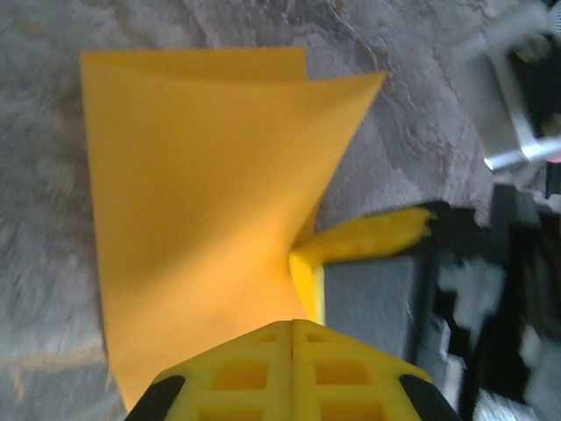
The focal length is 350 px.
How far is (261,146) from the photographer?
134 mm

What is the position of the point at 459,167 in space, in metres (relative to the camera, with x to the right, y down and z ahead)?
(0.131, -0.033, 0.257)

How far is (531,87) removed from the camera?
0.276 feet

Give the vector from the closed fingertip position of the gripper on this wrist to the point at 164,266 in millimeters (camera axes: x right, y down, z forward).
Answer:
(-43, -16, 27)

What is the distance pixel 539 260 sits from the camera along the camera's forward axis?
3.95 inches

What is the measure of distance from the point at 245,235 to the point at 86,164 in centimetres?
6.3

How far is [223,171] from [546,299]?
104 millimetres

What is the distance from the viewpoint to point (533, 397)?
0.262 ft

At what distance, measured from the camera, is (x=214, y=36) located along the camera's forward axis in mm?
112

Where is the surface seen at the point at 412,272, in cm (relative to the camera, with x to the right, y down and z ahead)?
(4.0, 1.9, 10.7)

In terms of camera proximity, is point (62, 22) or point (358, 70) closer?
point (62, 22)

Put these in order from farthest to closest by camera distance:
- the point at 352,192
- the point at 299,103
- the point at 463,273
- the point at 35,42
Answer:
the point at 352,192
the point at 299,103
the point at 463,273
the point at 35,42

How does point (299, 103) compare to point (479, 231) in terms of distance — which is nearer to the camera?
point (479, 231)

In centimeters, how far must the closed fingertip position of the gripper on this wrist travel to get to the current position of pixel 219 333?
6.1

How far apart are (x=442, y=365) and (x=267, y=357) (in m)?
0.078

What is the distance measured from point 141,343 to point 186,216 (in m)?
0.048

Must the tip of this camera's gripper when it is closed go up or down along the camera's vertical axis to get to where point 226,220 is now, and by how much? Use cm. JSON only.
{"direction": "up", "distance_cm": 3.1}

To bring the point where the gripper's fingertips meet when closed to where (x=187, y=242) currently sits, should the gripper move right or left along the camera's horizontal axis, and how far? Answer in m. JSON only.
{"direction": "left", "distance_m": 0.036}

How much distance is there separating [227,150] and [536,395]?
0.112 meters

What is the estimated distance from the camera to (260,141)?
13.3cm

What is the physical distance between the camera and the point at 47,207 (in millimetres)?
94

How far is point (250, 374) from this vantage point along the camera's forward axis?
72 mm

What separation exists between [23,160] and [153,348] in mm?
76

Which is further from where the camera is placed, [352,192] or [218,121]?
[352,192]

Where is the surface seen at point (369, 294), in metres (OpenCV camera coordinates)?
(0.029, 0.029, 0.118)

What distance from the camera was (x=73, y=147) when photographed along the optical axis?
9.4 centimetres

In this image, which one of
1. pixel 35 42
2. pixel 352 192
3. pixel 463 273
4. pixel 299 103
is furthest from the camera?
pixel 352 192
